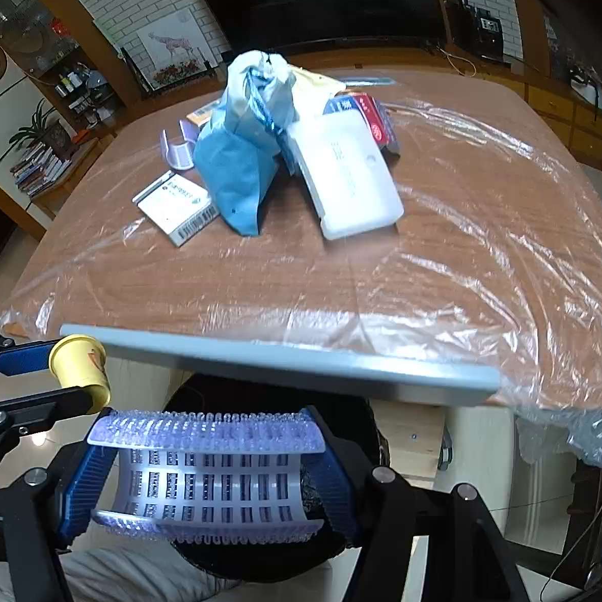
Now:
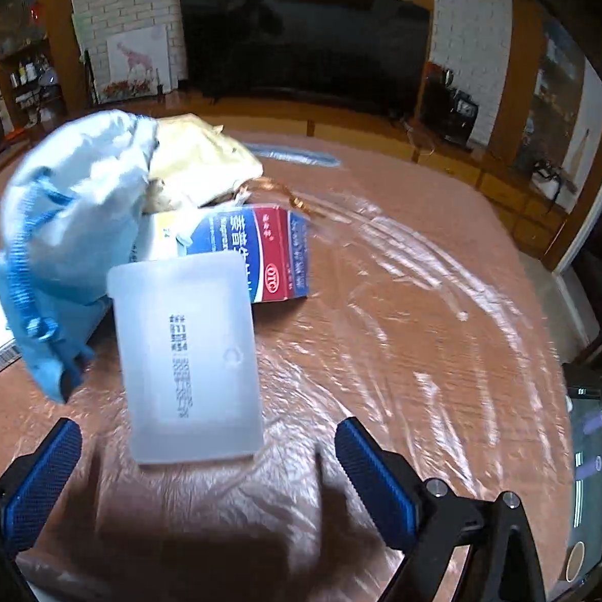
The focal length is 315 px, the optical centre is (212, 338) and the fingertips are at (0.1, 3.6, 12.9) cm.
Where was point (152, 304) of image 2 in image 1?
[318, 138]
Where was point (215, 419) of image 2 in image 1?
[372, 195]
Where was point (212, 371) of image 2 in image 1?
[362, 169]
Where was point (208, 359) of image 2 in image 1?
[358, 163]
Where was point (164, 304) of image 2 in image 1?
[325, 137]
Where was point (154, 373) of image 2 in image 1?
[330, 174]
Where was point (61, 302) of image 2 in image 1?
[260, 152]
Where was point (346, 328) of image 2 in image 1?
[431, 168]
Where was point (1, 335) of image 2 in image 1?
[190, 209]
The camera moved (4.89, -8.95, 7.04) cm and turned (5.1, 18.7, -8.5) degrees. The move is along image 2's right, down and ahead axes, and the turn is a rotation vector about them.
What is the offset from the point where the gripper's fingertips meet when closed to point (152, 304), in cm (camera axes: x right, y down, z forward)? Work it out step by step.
Match in image 1: (318, 138)
Lens distortion: too large to triangulate
Depth: about 11.5 cm
Right of the camera = (x - centre x) * depth / focal length = (152 - 212) * 11.5 / 315 = -2.2 cm
Down from the camera = (y - centre y) * depth / focal length = (304 - 338) * 11.5 / 315 = -1.2 cm
From the fingertips = (right, down, depth) - fingertips = (-2.2, -1.2, 11.5) - (0.1, 3.6, 12.9) = (-2.3, -4.8, -1.4) cm
Between the fingers? no
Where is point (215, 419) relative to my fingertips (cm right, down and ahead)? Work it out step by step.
Match in image 1: (372, 195)
Lens distortion: too large to triangulate
Depth: about 11.7 cm
Right of the camera = (x - centre x) * depth / focal length = (215 - 212) * 11.7 / 315 = 0.1 cm
Down from the camera = (y - centre y) * depth / focal length = (419 - 338) * 11.7 / 315 = 3.0 cm
From the fingertips = (right, down, depth) - fingertips = (0.1, 3.0, 11.7) - (0.1, 3.6, 12.9) = (0.0, -0.6, -1.2) cm
Between the fingers? yes
